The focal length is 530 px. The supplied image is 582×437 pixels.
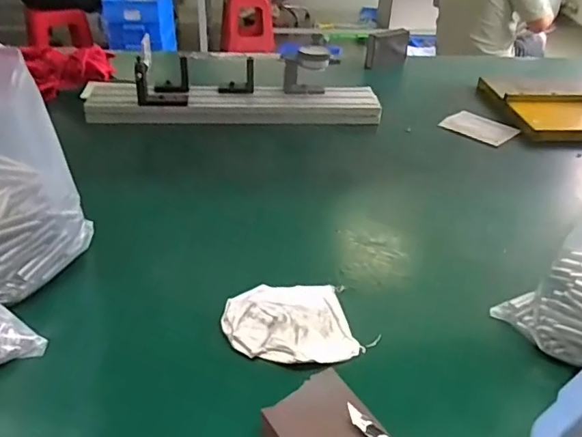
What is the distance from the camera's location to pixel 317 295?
1.727ft

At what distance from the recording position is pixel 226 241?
100.3 centimetres

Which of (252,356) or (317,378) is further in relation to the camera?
(252,356)

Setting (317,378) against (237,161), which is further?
(237,161)

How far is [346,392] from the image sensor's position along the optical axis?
394 millimetres

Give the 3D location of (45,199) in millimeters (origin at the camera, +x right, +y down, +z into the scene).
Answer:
(-233, -18, 498)

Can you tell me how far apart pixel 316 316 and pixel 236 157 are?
20.75 inches

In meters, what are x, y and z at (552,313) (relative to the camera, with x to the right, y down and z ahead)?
(0.227, 0.083, 0.456)

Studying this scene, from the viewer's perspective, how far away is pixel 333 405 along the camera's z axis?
38.5 cm

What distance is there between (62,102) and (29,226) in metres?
0.618

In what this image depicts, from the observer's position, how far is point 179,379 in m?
0.592

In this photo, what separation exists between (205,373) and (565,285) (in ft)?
1.269

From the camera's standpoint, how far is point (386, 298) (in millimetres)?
1050

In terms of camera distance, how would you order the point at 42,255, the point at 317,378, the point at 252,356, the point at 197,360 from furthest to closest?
the point at 197,360, the point at 42,255, the point at 252,356, the point at 317,378

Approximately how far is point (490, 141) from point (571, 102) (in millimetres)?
260

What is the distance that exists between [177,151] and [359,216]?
37.4cm

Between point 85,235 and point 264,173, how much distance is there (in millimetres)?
460

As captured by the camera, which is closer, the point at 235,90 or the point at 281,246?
the point at 235,90

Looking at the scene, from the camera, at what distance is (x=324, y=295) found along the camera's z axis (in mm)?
526

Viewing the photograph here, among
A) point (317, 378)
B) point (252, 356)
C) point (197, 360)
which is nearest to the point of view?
point (317, 378)

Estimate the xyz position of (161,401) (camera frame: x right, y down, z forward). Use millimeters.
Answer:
(-142, 201, 577)

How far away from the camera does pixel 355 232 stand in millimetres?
1051

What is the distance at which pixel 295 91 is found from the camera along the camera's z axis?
0.941m
